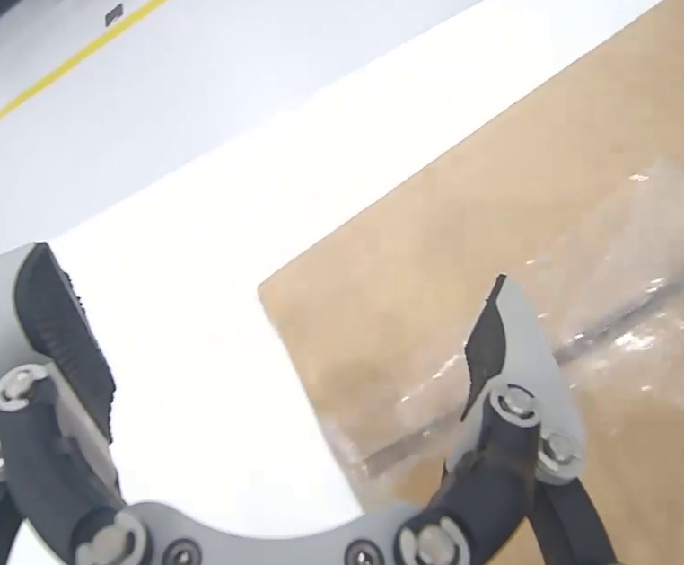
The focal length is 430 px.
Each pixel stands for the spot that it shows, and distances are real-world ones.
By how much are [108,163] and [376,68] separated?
56.90 inches

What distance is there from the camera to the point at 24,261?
0.084m

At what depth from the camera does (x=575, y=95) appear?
0.781 ft

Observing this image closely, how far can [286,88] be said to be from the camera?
1385mm

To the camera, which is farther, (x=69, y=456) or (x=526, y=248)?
(x=526, y=248)

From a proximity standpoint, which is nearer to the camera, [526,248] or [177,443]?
[526,248]

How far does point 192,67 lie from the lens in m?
1.579

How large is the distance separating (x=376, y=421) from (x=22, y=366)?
17.1 cm

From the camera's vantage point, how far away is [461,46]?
1.541 ft

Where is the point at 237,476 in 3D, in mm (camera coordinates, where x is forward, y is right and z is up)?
(395, -97, -181)

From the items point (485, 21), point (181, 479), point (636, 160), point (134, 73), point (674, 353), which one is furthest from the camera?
point (134, 73)

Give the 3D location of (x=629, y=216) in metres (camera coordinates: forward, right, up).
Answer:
(0.213, 0.133, 0.031)

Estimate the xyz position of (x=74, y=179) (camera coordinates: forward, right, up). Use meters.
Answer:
(1.583, -1.085, 0.420)

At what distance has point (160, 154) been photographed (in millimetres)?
1476

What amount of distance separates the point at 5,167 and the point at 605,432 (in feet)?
7.913

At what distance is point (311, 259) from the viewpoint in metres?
0.255

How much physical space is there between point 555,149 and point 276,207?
0.309 metres

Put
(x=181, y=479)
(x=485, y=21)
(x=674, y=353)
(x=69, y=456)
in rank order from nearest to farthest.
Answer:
(x=69, y=456) < (x=674, y=353) < (x=181, y=479) < (x=485, y=21)

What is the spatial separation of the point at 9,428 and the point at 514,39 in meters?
0.531

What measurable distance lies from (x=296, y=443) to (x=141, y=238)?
12.94 inches

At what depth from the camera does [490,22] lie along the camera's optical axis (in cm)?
46.7

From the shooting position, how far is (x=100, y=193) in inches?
59.32

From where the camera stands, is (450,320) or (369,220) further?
(369,220)
